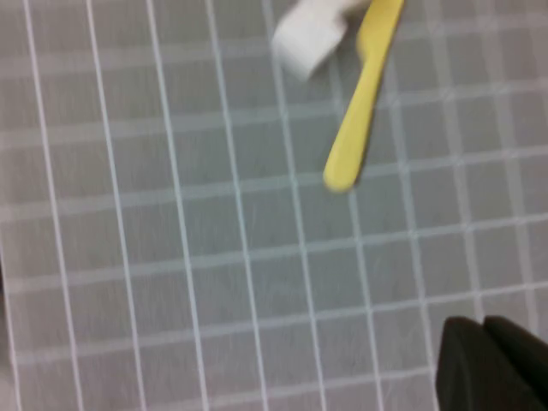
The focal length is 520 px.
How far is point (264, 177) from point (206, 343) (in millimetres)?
118

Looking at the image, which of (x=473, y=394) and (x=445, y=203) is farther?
(x=445, y=203)

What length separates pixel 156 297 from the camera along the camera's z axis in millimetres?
345

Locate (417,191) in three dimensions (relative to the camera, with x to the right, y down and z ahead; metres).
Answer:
(0.100, -0.018, 0.360)

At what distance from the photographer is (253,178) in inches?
13.70

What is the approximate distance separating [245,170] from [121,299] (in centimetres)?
11.8

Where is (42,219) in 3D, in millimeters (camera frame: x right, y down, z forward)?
(-147, 2, 336)

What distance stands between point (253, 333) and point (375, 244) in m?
0.103

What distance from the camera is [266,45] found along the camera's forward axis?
0.346 m

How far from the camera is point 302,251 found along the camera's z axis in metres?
0.354

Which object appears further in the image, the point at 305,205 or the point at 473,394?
the point at 305,205

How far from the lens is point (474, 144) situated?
36.2 centimetres

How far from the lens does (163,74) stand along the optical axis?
1.114 ft

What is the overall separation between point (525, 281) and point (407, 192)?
109 millimetres

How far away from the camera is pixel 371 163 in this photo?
356mm

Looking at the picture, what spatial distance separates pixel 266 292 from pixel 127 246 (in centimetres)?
9.7

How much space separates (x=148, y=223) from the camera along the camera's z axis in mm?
342

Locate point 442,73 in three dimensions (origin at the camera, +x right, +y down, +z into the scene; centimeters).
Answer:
(11.5, -9.8, 35.6)

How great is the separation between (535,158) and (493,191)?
0.038m

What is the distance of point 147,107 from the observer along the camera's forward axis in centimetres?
33.9
